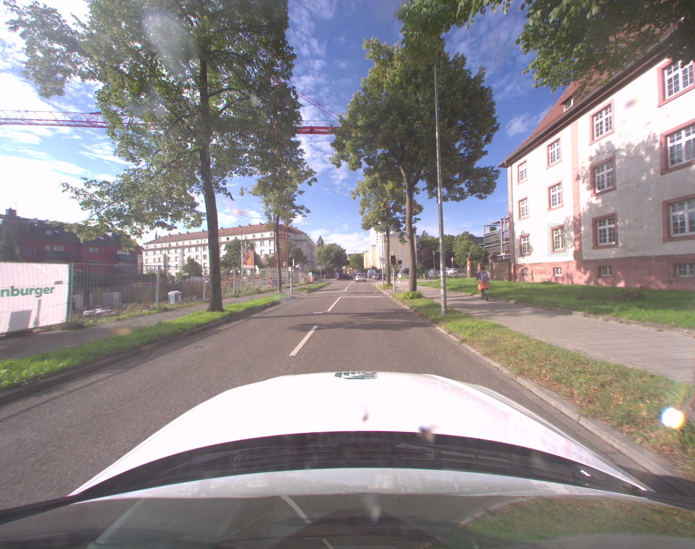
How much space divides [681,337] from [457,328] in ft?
12.8

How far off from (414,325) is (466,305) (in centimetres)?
469

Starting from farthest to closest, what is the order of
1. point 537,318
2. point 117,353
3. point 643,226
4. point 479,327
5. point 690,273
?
1. point 643,226
2. point 690,273
3. point 537,318
4. point 479,327
5. point 117,353

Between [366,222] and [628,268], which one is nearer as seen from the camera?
[628,268]

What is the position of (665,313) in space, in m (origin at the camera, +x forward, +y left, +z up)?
(6.30, -7.59, -0.97)

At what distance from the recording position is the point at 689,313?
6159mm

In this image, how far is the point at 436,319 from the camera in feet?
26.5

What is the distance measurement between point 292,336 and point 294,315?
389 cm

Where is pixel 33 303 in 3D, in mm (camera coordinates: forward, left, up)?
(6941, 8513, -810)

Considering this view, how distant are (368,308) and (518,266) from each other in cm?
1954

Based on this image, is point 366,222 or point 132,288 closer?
point 366,222

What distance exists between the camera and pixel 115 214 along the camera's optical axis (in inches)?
297

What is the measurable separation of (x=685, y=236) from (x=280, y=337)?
18.5 meters

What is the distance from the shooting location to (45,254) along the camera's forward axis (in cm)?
4779

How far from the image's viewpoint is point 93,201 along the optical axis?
746cm

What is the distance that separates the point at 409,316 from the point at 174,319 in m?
8.58

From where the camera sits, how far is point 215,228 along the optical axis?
10.2 metres

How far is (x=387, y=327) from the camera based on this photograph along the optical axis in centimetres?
765

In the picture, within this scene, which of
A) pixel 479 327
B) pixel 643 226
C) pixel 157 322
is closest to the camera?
pixel 479 327

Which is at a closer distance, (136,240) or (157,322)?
(136,240)

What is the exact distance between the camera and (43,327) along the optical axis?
7.23 meters

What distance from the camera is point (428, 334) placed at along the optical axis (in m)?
6.74

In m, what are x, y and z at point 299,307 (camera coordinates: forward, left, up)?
(13.60, 2.74, -1.76)
